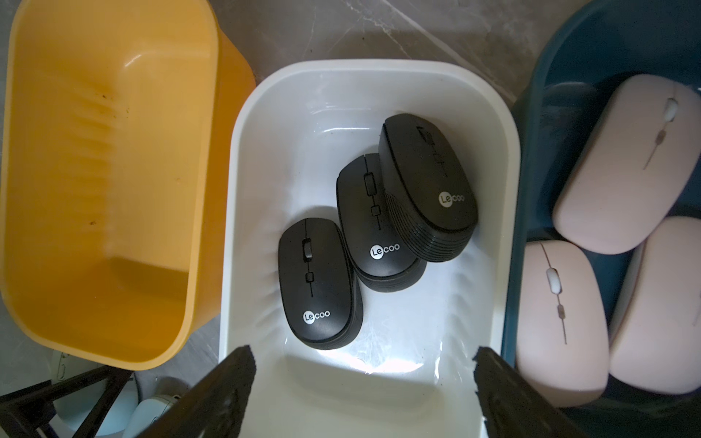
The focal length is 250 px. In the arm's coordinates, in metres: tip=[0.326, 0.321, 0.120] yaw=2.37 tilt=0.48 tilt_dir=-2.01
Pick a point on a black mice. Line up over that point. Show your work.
Black mice: pixel (388, 266)
Going straight down, the gripper lands at: (375, 291)
Error right in the picture ≈ 0.009 m
Error up in the picture ≈ 0.020 m
Picture right, in the arm's axes = (cos(yaw), sin(yaw)) = (cos(2.37), sin(2.37)) = (-0.717, 0.697)
Picture up, in the arm's axes = (-sin(yaw), cos(yaw)) = (-0.697, -0.717)
Move = error right * picture right + error up * picture up = 0.009 * (-0.717, 0.697) + 0.020 * (-0.697, -0.717) = (-0.020, -0.008) m
Target = tip + move = (0.326, 0.321) + (-0.020, -0.008) = (0.306, 0.313) m
Distance to move = sqrt((-0.020)^2 + (-0.008)^2) = 0.022 m
Already lined up (within 0.02 m)? 0.022 >= 0.02, so no
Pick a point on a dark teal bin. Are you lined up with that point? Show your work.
Dark teal bin: pixel (621, 38)
Going straight down, the gripper lands at: (375, 291)
Error right in the picture ≈ 0.139 m
Error up in the picture ≈ 0.147 m
Picture right, in the arm's axes = (cos(yaw), sin(yaw)) = (cos(2.37), sin(2.37)) = (-0.717, 0.697)
Picture up, in the arm's axes = (-sin(yaw), cos(yaw)) = (-0.697, -0.717)
Move = error right * picture right + error up * picture up = 0.139 * (-0.717, 0.697) + 0.147 * (-0.697, -0.717) = (-0.202, -0.009) m
Target = tip + move = (0.326, 0.321) + (-0.202, -0.009) = (0.124, 0.312) m
Distance to move = sqrt((-0.202)^2 + (-0.009)^2) = 0.202 m
Lined up (within 0.02 m)? 0.202 >= 0.02, so no
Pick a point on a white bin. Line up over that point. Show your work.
White bin: pixel (393, 385)
Going straight down, the gripper lands at: (375, 291)
Error right in the picture ≈ 0.012 m
Error up in the picture ≈ -0.079 m
Picture right, in the arm's axes = (cos(yaw), sin(yaw)) = (cos(2.37), sin(2.37)) = (-0.717, 0.697)
Picture up, in the arm's axes = (-sin(yaw), cos(yaw)) = (-0.697, -0.717)
Move = error right * picture right + error up * picture up = 0.012 * (-0.717, 0.697) + (-0.079) * (-0.697, -0.717) = (0.046, 0.065) m
Target = tip + move = (0.326, 0.321) + (0.046, 0.065) = (0.372, 0.386) m
Distance to move = sqrt(0.046^2 + 0.065^2) = 0.080 m
Already lined up (within 0.02 m)? 0.080 >= 0.02, so no
